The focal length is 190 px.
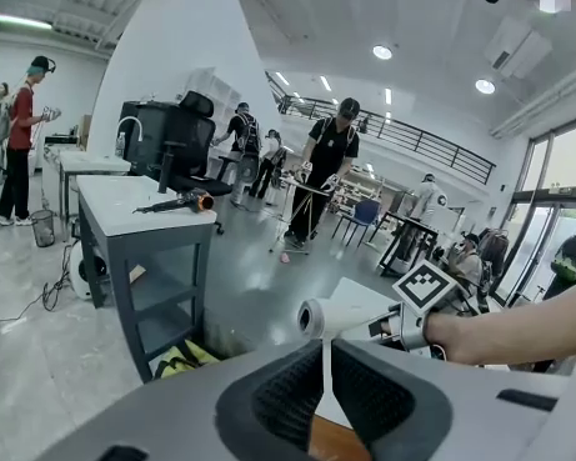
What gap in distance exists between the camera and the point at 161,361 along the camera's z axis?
0.500 meters

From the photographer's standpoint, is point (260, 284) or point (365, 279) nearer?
point (260, 284)

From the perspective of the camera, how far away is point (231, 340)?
78.5 centimetres

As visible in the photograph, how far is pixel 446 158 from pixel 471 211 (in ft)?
5.671

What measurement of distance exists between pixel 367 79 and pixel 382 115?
1.272 metres

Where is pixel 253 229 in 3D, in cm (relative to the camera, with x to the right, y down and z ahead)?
(-39.4, -1.6, 214.9)

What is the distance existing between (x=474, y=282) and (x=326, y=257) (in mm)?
1874

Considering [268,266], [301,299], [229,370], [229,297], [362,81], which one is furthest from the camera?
[362,81]

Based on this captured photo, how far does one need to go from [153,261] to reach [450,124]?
22.369 ft

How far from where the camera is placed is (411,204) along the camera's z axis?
274.4 cm

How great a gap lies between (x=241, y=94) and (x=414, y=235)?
385.4cm

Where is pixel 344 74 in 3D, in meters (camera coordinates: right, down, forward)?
(1.589, -5.136, 5.059)

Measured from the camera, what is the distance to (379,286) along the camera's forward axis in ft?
5.431

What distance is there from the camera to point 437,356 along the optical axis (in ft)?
0.465

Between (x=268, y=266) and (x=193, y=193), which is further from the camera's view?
(x=268, y=266)

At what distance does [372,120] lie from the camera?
507.8 cm

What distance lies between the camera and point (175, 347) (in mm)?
567

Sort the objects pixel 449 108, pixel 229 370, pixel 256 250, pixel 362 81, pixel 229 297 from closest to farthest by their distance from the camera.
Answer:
pixel 229 370 → pixel 229 297 → pixel 256 250 → pixel 449 108 → pixel 362 81

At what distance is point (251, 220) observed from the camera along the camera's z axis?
241.9cm

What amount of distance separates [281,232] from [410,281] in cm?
211.8

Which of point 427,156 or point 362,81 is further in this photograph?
point 362,81

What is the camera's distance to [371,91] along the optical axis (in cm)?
488.9

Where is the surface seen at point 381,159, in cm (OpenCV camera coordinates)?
(270.6, -219.0, 502.6)
